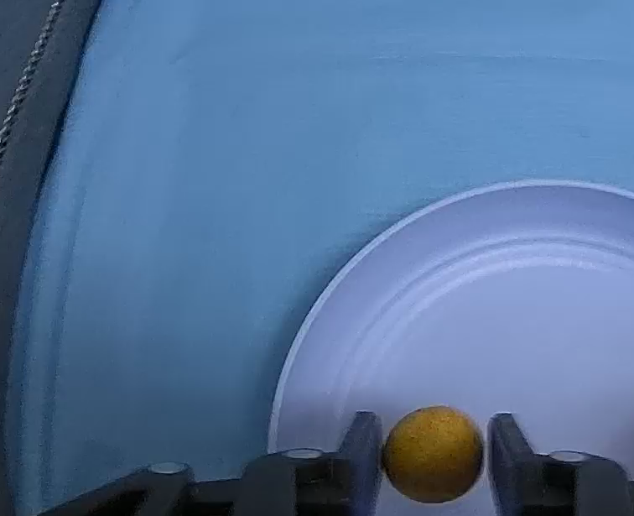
camera-to-point at (203,351) distance	23cm
line length the point at (411,162) to the pale blue plate at (541,304)	8cm
the blue patterned cloth at (457,69) depth from viewpoint	28cm
estimated 3D distance, the blue patterned cloth at (457,69) to the small yellow-brown round fruit at (433,453)	21cm
the pale blue plate at (541,304) or the small yellow-brown round fruit at (433,453) farther away	the pale blue plate
